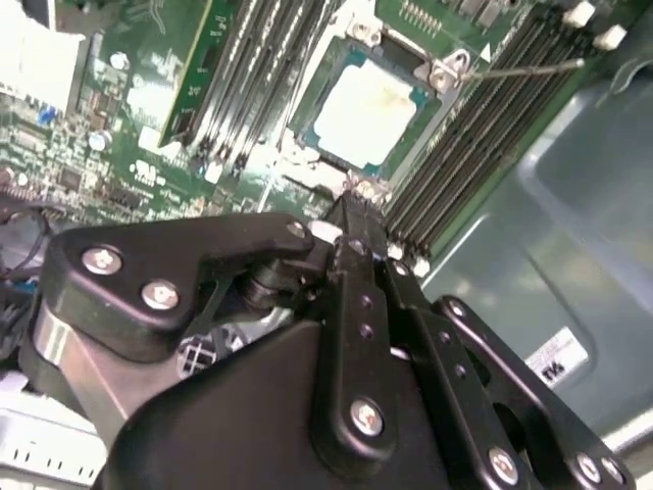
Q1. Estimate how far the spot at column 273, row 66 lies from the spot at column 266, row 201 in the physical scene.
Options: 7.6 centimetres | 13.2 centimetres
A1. 7.6 centimetres

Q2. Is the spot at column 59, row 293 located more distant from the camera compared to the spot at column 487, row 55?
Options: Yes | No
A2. No

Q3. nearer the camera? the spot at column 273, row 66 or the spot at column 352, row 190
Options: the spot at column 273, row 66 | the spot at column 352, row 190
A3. the spot at column 273, row 66

